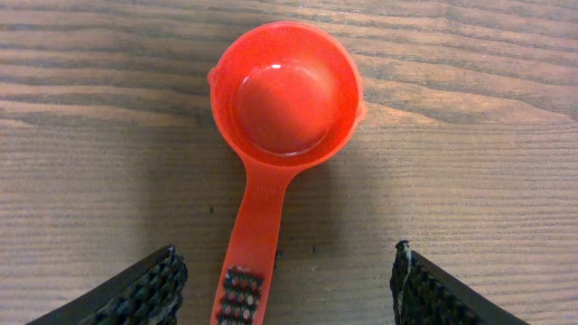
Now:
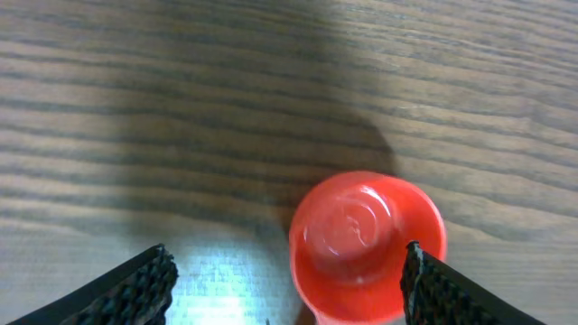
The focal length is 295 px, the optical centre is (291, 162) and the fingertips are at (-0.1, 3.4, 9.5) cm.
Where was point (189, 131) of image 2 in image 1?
[134, 40]
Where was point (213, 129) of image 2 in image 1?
[155, 38]
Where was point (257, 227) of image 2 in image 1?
[197, 116]
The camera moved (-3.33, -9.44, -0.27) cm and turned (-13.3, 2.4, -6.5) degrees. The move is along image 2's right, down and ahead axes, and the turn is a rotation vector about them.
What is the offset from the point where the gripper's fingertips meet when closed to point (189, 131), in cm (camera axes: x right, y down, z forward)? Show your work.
Same point in image 1: (134, 40)
Lens distortion: small
Without the rotation = (134, 40) rotated by (13.3, -2.4, 6.5) degrees = (114, -77)
Parallax in y = -77 - 131 = -208 px
Pixels from centre = -77 - 162 = -239 px
Depth = (focal length * move down - pixels from centre * move ahead) / parallax = (295 * (-9.44) - (-239) * (-0.27)) / (-208) = (-2784.8 - 64.53) / (-208) = -2849.33 / (-208) = 13.7 cm
Right of the camera = (x - centre x) * depth / focal length = (189 - 291) * 13.7 / 295 = -4.7 cm
Down from the camera = (y - centre y) * depth / focal length = (131 - 162) * 13.7 / 295 = -1.4 cm
From the fingertips = (right, down, depth) - fingertips = (-4.7, -1.4, 13.7) - (-0.1, 3.4, 9.5) = (-4.6, -4.8, 4.2) cm
If I closed now, would that point be between the fingertips? no
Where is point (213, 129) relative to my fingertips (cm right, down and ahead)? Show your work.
Same point in image 1: (155, 38)
Lens distortion: small
Without the rotation = (155, 38) rotated by (13.3, -2.4, 6.5) degrees = (140, -76)
Parallax in y = -76 - 129 = -205 px
Pixels from centre = -76 - 162 = -238 px
Depth = (focal length * move down - pixels from centre * move ahead) / parallax = (295 * (-9.44) - (-238) * (-0.27)) / (-205) = (-2784.8 - 64.26) / (-205) = -2849.06 / (-205) = 13.9 cm
Right of the camera = (x - centre x) * depth / focal length = (213 - 291) * 13.9 / 295 = -3.7 cm
Down from the camera = (y - centre y) * depth / focal length = (129 - 162) * 13.9 / 295 = -1.6 cm
From the fingertips = (right, down, depth) - fingertips = (-3.7, -1.6, 13.9) - (-0.1, 3.4, 9.5) = (-3.6, -5.0, 4.4) cm
If I closed now, would that point be between the fingertips? no
